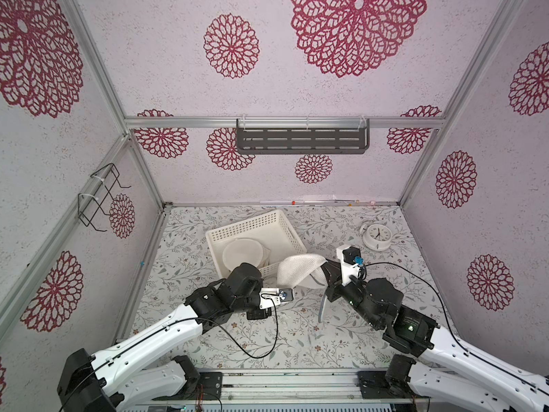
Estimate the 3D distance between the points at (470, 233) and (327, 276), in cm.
58.0
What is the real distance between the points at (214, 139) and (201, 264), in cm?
50.2
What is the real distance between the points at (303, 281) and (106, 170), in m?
0.713
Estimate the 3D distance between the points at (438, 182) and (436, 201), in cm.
7.6
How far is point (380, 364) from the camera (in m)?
0.799
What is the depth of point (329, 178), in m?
1.200
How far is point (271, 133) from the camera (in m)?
0.955
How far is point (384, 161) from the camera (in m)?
1.127
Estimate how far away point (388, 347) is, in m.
0.828
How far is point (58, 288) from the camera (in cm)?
68.1
